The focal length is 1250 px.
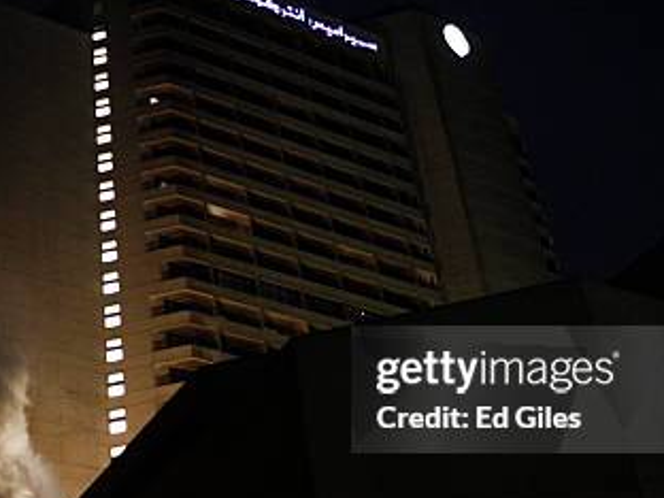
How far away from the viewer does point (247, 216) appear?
2885 inches

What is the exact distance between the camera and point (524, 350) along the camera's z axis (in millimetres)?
26670

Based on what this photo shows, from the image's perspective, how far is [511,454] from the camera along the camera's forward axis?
2501 centimetres

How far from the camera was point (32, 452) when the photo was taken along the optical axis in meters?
59.9

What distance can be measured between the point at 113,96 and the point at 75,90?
242 cm

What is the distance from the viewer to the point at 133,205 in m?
71.4

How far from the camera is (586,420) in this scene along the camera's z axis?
25.2 metres

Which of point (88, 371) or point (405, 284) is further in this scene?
point (405, 284)

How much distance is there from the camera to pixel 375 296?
7582cm

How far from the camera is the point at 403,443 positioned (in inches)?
999

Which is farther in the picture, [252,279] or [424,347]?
[252,279]

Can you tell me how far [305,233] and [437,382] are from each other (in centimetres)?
4851

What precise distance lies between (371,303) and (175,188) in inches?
533

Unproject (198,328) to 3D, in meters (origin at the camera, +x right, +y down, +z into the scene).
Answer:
(-7.09, 4.26, 66.41)

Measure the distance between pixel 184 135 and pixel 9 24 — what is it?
14072 mm

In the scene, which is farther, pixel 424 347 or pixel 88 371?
pixel 88 371

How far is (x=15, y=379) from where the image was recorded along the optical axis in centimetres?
6083

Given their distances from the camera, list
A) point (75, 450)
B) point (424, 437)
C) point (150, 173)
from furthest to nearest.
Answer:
1. point (150, 173)
2. point (75, 450)
3. point (424, 437)

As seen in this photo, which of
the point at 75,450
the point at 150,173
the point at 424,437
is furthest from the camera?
the point at 150,173

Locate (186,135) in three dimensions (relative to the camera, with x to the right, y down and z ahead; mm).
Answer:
(-8692, -6799, 74212)

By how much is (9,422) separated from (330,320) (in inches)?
790

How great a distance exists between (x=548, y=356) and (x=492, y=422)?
2.05m

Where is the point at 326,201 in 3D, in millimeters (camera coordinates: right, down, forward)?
(-345, -2996, 78454)
